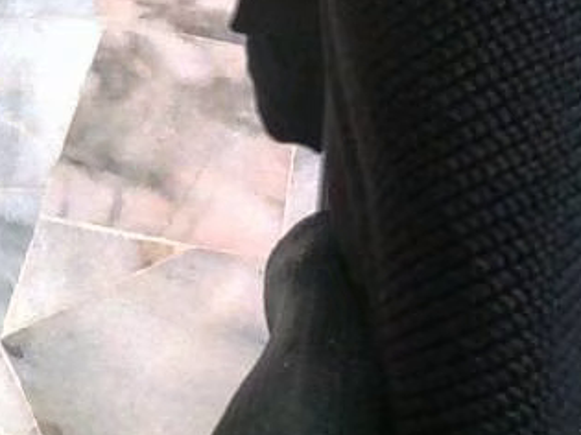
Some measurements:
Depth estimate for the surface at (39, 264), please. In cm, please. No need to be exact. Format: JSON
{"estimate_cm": 89}
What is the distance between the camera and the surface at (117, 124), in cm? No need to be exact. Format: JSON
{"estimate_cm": 100}
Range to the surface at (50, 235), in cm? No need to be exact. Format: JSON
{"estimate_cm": 91}
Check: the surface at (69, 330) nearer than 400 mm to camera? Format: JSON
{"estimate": false}
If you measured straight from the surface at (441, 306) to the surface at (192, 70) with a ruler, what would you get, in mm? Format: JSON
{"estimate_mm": 1018}
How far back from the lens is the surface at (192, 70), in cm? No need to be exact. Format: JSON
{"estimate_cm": 104}
